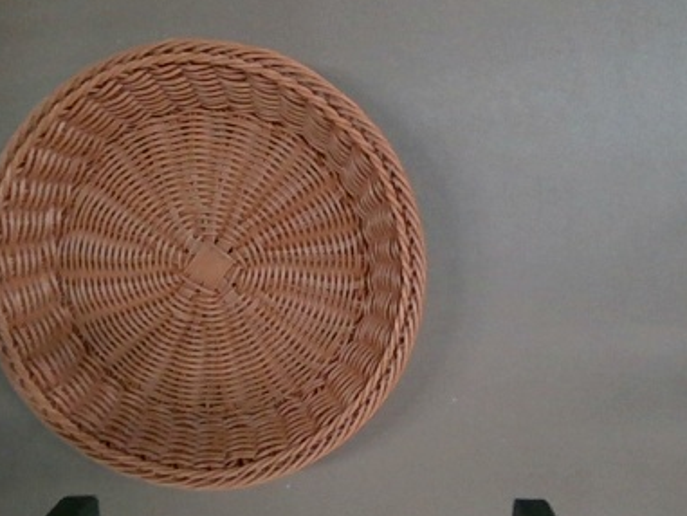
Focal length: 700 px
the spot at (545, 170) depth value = 50.6 centimetres.
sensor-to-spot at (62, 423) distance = 46.8 centimetres.
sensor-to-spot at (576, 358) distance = 51.7 centimetres.
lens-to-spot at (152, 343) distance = 50.6 centimetres.
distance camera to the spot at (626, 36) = 49.7 centimetres.
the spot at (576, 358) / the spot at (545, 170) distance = 14.2 centimetres.
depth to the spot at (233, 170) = 49.2 centimetres.
